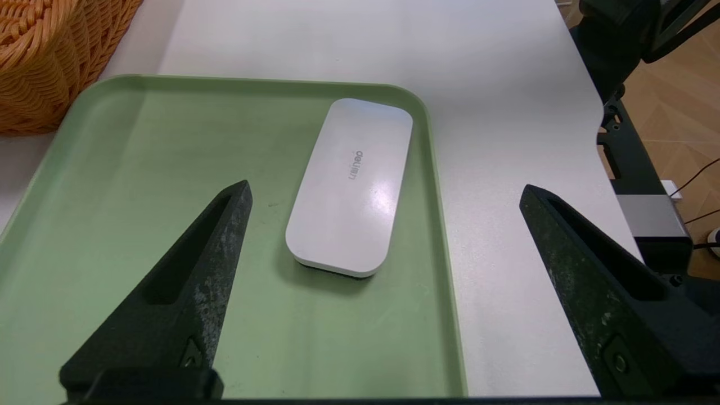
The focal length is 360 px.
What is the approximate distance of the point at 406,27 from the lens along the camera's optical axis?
359 millimetres

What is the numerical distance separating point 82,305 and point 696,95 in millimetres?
1991

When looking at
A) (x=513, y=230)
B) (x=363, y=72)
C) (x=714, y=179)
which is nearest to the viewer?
(x=513, y=230)

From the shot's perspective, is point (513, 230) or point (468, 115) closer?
point (513, 230)

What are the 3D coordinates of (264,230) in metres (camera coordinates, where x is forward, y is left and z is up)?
(0.239, 0.063, -0.017)

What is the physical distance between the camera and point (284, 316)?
0.213 metres

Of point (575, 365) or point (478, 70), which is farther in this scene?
point (478, 70)

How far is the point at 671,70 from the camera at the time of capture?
4.910ft

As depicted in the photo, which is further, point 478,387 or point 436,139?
point 436,139

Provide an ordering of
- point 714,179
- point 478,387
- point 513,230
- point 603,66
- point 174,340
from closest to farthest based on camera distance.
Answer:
point 174,340, point 478,387, point 513,230, point 603,66, point 714,179

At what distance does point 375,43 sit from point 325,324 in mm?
262

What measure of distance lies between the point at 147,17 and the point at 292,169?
0.239 m

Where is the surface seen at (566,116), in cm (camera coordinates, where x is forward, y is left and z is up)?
(30.9, -17.8, 7.6)

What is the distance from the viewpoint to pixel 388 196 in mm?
221

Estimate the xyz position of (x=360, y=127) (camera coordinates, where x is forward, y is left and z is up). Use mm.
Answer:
(249, -1, 53)

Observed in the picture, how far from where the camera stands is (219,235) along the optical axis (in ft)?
0.303

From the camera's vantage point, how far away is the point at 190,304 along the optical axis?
75mm

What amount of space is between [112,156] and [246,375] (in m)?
0.187

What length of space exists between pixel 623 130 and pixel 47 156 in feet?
1.892

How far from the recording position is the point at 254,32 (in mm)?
345

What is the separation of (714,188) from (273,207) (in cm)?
158.3

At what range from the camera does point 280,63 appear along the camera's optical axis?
1.064ft

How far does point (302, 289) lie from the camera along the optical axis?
8.71 inches
